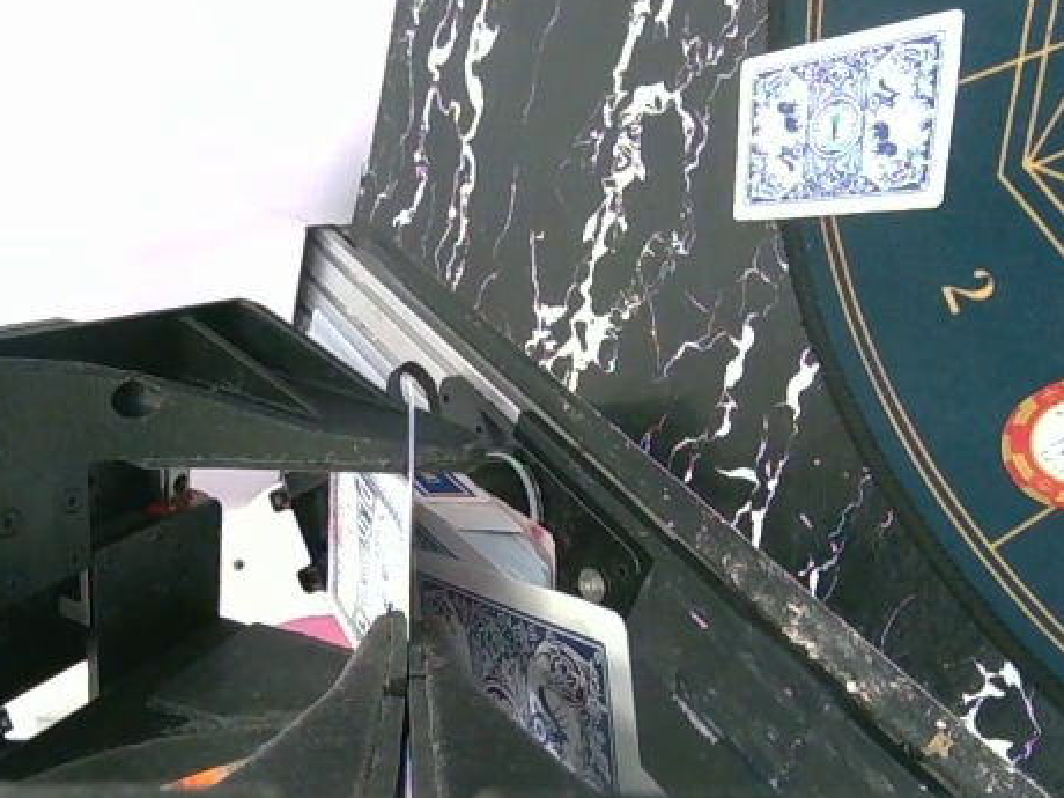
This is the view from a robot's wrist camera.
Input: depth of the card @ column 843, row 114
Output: 13.3 in
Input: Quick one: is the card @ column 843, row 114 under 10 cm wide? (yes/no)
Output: yes
